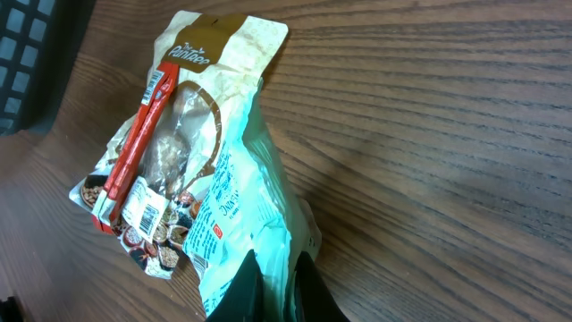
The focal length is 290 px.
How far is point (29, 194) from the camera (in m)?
0.45
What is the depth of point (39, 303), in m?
0.37
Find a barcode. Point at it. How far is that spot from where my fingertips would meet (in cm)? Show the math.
Where the fingertips would meet: pixel (282, 266), depth ≈ 9.5 cm
Barcode: pixel (152, 213), depth ≈ 23.3 cm
Ahead = object depth - fingertip depth = 23.3 - 9.5 = 13.8 cm
Right of the fingertips ≈ -10.6 cm
Down from the fingertips ≈ 0.8 cm
Distance = √(ahead² + right² + down²) = √(13.8² + (-10.6)² + 0.8²) = 17.4 cm
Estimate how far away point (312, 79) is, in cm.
20.6
